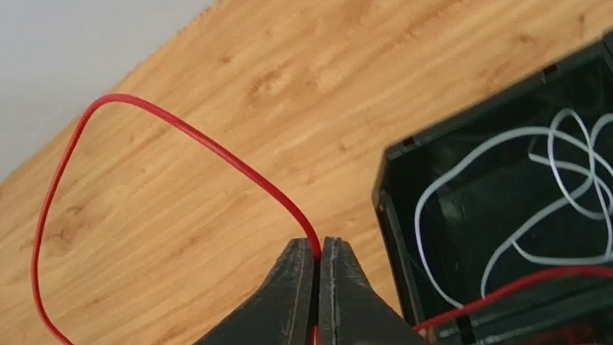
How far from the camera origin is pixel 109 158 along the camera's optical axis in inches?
27.51

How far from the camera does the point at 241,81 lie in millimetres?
599

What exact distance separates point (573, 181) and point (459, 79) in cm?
12.0

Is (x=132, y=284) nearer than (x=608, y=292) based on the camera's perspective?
No

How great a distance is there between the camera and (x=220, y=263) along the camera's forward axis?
21.18 inches

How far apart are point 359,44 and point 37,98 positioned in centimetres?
43.0

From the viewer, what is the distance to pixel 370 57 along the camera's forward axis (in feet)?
1.664

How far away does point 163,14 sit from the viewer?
671 mm

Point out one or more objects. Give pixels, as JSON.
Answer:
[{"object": "red cable", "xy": [160, 112]}]

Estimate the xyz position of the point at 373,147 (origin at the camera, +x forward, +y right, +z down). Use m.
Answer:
(0.477, 0.053, -0.019)

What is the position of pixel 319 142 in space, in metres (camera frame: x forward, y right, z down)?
(0.513, 0.011, -0.025)

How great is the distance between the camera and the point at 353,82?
510 mm

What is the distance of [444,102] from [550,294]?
0.193m

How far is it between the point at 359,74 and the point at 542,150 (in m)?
0.179

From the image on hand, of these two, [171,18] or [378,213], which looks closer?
[378,213]

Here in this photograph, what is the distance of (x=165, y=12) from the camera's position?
0.669 metres

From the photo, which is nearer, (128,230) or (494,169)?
(494,169)

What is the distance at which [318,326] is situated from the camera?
0.298ft
